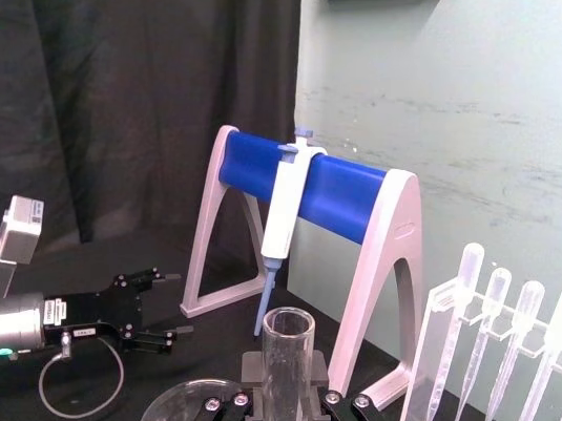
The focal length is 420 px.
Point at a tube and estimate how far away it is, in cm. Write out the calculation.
Location: (288, 325)
Endpoints: (263, 378), (310, 378)
Size in pixels = 310 − 263 = 47 px
True size ≈ 1.6 cm
Distance = focal length × true size ÷ size in pixels = 420 × 1.6 ÷ 47 = 14.3 cm
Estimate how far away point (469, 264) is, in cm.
32.3
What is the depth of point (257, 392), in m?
0.14
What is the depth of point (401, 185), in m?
0.34
